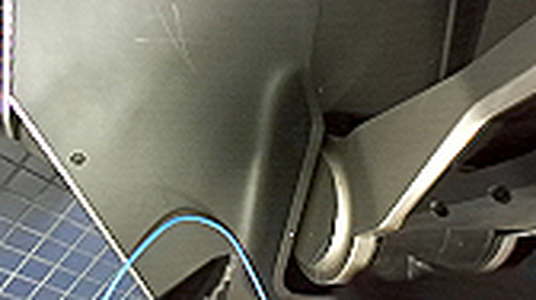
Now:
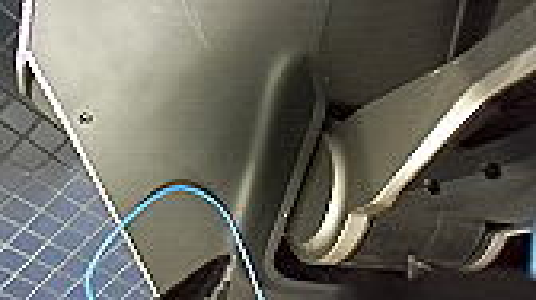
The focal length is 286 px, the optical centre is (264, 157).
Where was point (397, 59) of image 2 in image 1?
[392, 61]
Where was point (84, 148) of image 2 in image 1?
[81, 189]
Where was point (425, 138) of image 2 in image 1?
[430, 160]
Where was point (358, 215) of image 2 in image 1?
[365, 238]
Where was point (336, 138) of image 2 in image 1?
[337, 157]
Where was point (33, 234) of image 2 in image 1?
[39, 260]
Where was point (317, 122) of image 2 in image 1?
[316, 139]
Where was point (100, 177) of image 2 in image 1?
[100, 215]
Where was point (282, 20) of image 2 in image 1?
[271, 37]
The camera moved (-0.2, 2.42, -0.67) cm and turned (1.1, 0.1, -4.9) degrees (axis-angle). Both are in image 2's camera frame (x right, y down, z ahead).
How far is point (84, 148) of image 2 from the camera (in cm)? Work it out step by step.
In image 1: (81, 189)
Lens distortion: small
Corrected for the turn = (81, 189) rotated by (-1.1, -0.1, 4.9) degrees = (78, 179)
Shift in y = 179 − 148 = 31 px
Pixels from centre = 179 − 157 = 22 px
Depth = (focal length × move down − pixels from centre × move ahead) / shift = (286 × 2.42 − 22 × (-0.67)) / 31 = (692.12 − (-14.74)) / 31 = 706.86 / 31 = 22.8 cm
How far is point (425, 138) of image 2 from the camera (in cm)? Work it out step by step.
In image 1: (430, 160)
Lens distortion: small
Corrected for the turn = (430, 160) rotated by (-1.1, -0.1, 4.9) degrees = (428, 180)
Shift in y = 180 − 138 = 42 px
Pixels from centre = 180 − 157 = 23 px
Depth = (focal length × move down − pixels from centre × move ahead) / shift = (286 × 2.42 − 23 × (-0.67)) / 42 = (692.12 − (-15.41)) / 42 = 707.53 / 42 = 16.8 cm
